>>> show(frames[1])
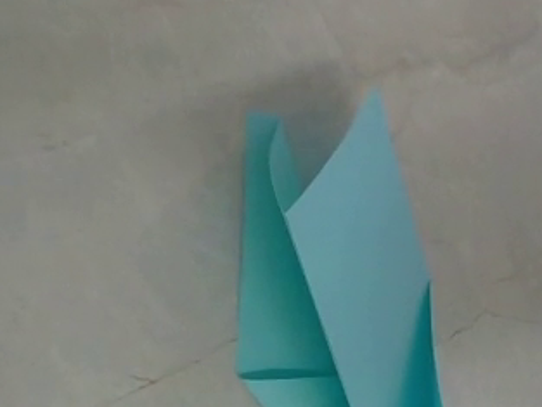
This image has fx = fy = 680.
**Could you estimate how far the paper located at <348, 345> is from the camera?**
0.23m

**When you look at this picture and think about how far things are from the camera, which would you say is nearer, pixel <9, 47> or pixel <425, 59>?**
pixel <9, 47>

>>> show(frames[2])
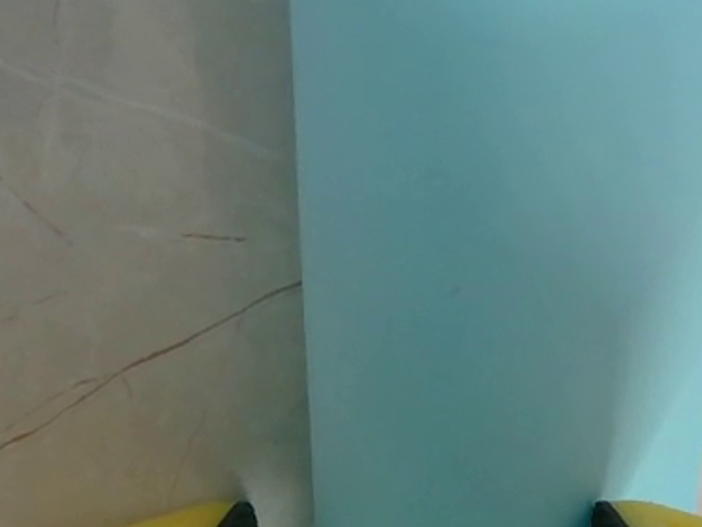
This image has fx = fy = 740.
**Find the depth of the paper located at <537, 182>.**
0.09m

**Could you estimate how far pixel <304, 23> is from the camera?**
0.08m

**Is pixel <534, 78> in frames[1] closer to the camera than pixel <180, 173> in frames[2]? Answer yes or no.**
no

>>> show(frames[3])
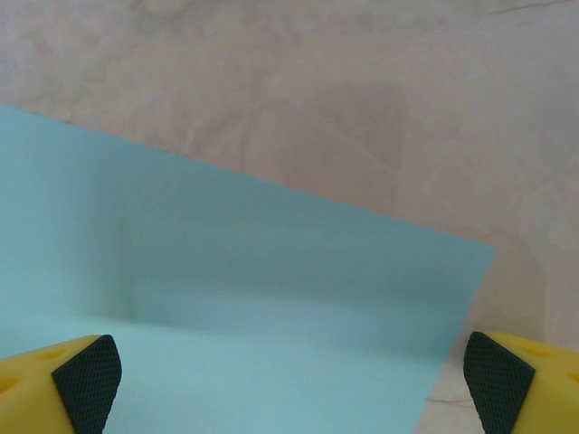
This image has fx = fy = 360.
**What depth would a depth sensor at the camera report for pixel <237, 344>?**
0.10m

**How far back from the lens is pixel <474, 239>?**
0.09m

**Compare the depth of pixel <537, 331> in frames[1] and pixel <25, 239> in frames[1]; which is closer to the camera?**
pixel <25, 239> in frames[1]

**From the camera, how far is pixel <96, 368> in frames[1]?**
0.21m

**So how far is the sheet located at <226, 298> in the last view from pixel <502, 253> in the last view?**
0.07m

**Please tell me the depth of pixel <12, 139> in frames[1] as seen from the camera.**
0.20m

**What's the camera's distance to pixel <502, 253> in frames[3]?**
0.09m

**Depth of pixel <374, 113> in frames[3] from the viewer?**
0.08m

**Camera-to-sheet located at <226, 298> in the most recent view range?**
0.10m

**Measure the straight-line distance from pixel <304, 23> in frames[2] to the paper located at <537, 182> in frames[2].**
0.03m

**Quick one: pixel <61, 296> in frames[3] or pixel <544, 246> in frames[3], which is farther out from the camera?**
pixel <61, 296> in frames[3]

